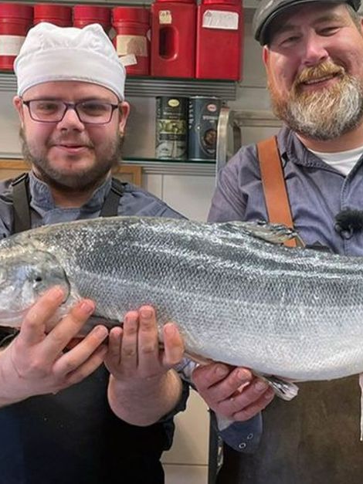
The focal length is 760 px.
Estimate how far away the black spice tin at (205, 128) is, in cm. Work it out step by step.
Edges: (206, 96), (203, 161)
True span ≈ 25.4 cm
Span in the image = √((206 - 203)² + (161 - 96)²) = 65 px
Depth = focal length × true span / span in the image = 760 × 25.4 / 65 = 297.0 cm
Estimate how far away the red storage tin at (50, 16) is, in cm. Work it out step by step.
Edges: (33, 13), (71, 15)
True span ≈ 14.9 cm
Span in the image = √((71 - 33)² + (15 - 13)²) = 38 px
Depth = focal length × true span / span in the image = 760 × 14.9 / 38 = 298.0 cm
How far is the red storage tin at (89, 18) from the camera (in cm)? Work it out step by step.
Edges: (72, 16), (110, 19)
True span ≈ 14.6 cm
Span in the image = √((110 - 72)² + (19 - 16)²) = 38 px
Depth = focal length × true span / span in the image = 760 × 14.6 / 38 = 292.0 cm
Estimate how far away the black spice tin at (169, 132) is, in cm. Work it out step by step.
Edges: (171, 96), (171, 160)
True span ≈ 25.3 cm
Span in the image = 160 - 96 = 64 px
Depth = focal length × true span / span in the image = 760 × 25.3 / 64 = 300.4 cm
